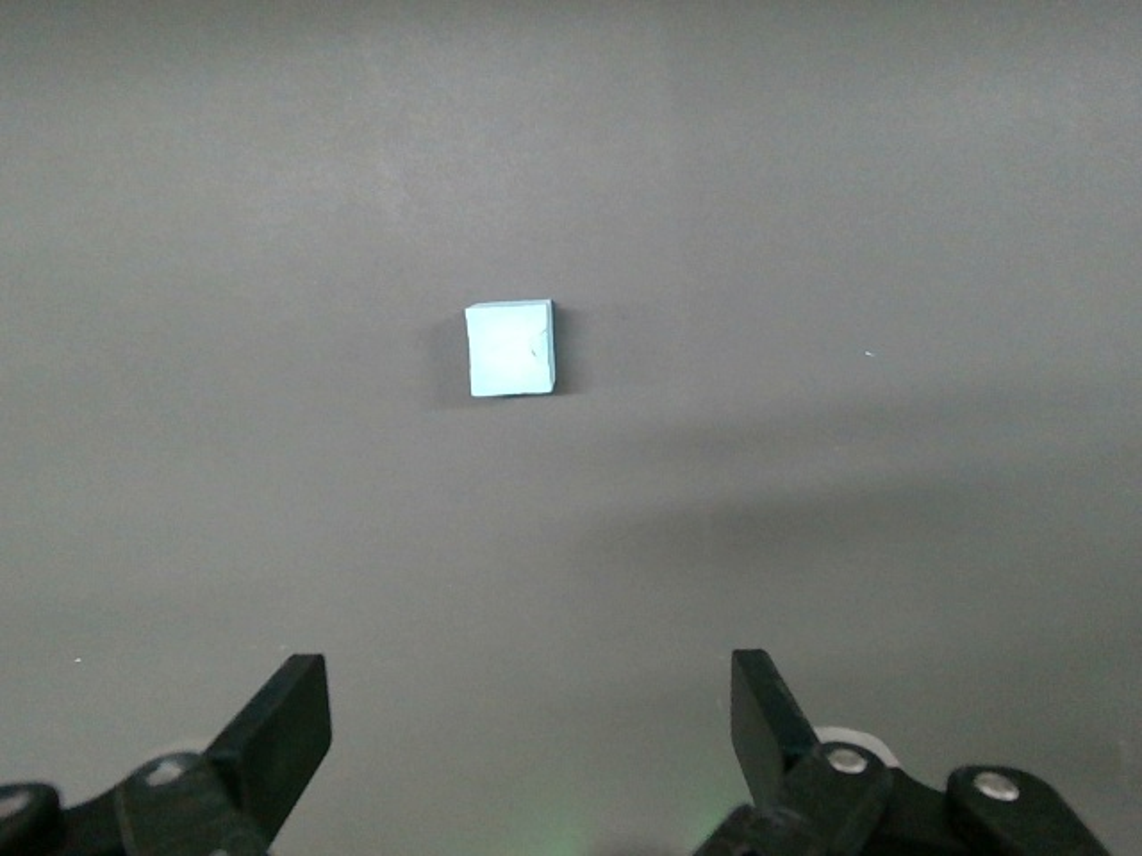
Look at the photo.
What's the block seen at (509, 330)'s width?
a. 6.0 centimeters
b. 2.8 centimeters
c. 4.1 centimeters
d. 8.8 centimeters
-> a
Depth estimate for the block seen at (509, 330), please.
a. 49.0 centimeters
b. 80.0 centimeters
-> a
